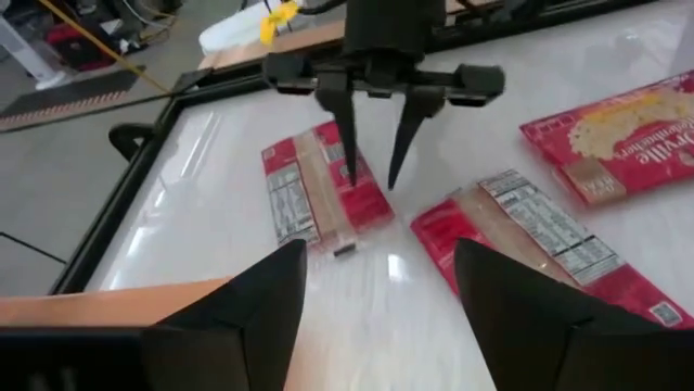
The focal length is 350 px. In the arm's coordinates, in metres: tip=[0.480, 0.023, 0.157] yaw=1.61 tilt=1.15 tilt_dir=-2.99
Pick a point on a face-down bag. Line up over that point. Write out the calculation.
Face-down bag: pixel (318, 198)
Where the gripper would land: below the image
Gap right in the image ~ -0.075 m
Gap up in the image ~ 0.172 m
Image right, in the arm's axes = (cos(yaw), sin(yaw)) = (cos(1.61), sin(1.61)) = (-0.039, 0.999)
Image up, in the arm's axes = (-sin(yaw), cos(yaw)) = (-0.999, -0.039)
Move = gap right * image right + gap up * image up = -0.075 * (-0.039, 0.999) + 0.172 * (-0.999, -0.039) = (-0.169, -0.082) m
Goal = tip + move = (0.480, 0.023) + (-0.169, -0.082) = (0.311, -0.059) m
Length of the move = sqrt((-0.169)**2 + (-0.082)**2) = 0.188 m
Lined up before the move (within 0.02 m)? 0.188 >= 0.02, so no
